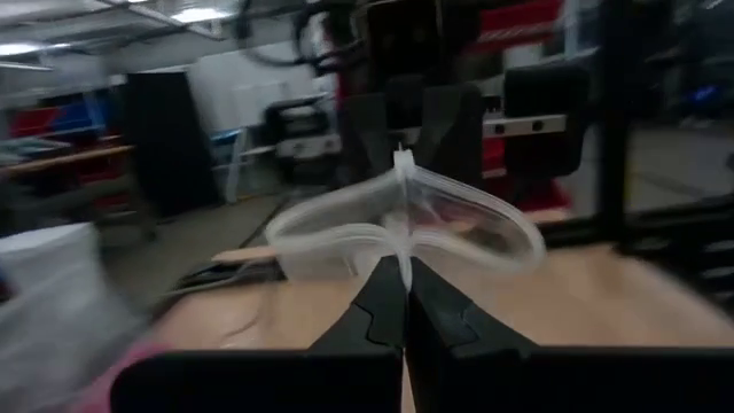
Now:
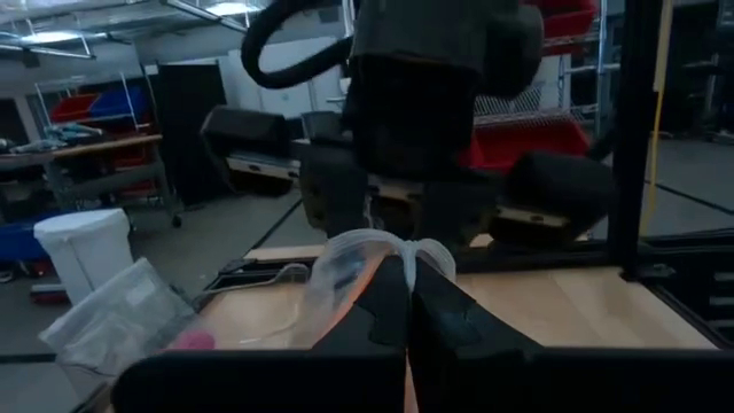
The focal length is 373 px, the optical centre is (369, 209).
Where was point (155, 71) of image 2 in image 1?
[123, 81]
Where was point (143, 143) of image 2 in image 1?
[113, 155]
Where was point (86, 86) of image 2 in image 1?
[48, 99]
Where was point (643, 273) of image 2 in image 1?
[638, 246]
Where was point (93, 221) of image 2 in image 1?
[54, 239]
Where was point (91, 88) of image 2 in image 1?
[52, 101]
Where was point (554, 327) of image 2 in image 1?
[549, 309]
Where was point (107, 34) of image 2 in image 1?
[69, 45]
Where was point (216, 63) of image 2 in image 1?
[184, 71]
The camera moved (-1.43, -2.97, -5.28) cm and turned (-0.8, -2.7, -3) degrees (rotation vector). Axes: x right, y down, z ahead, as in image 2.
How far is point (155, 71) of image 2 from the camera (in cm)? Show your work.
Same point in image 1: (123, 81)
Lens distortion: small
With the camera's turn undone = (123, 81) rotated by (0.8, 2.7, 3) degrees = (153, 67)
Disparity in y = 67 - 71 = -4 px, too small to triangulate
Depth by eye: about 406.1 cm
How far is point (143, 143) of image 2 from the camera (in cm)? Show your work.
Same point in image 1: (113, 155)
Lens distortion: small
With the camera's turn undone = (113, 155) rotated by (0.8, 2.7, 3) degrees = (141, 139)
Disparity in y = 139 - 143 = -4 px, too small to triangulate
Depth by eye: about 369.0 cm
